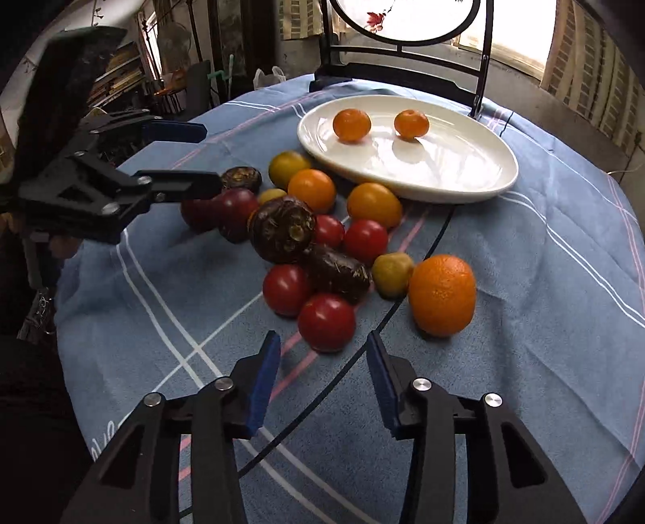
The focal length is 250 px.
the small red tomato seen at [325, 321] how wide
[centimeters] 2.9 cm
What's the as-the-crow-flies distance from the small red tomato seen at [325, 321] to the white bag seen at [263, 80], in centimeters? 144.2 cm
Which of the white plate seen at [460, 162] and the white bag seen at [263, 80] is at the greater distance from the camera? the white bag
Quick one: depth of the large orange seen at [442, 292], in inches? 4.4 in
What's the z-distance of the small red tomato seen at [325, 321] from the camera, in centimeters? 12.0 cm
